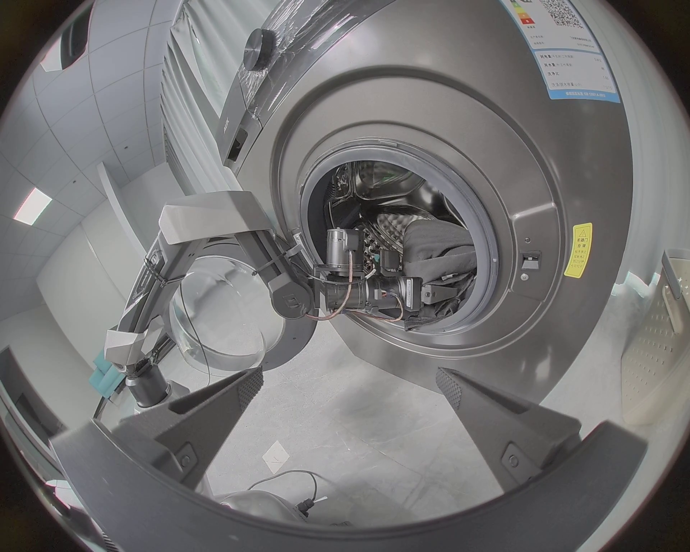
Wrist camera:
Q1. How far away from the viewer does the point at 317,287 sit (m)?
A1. 0.259 metres

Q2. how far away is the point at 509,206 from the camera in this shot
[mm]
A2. 124 millimetres

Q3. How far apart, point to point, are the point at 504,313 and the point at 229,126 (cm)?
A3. 52.9 centimetres

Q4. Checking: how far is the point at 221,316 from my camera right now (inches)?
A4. 16.0 inches

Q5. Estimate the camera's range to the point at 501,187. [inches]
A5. 4.7 inches

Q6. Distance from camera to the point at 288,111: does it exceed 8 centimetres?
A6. yes

